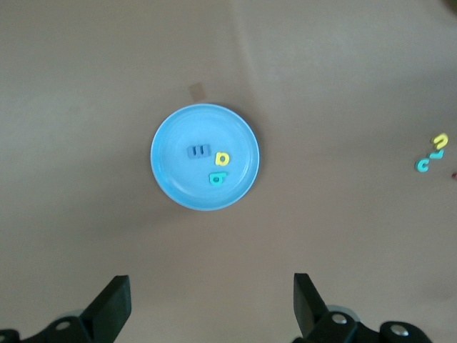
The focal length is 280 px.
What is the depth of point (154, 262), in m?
0.583
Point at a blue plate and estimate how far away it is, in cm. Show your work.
Position in the image: (205, 156)
Edges: (151, 157), (258, 157)
Apparent span = 258 − 151 = 107 px
Physical span ≈ 19.6 cm
Depth = focal length × physical span ÷ apparent span = 280 × 19.6 ÷ 107 = 51.3 cm
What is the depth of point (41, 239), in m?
0.561
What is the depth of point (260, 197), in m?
0.552
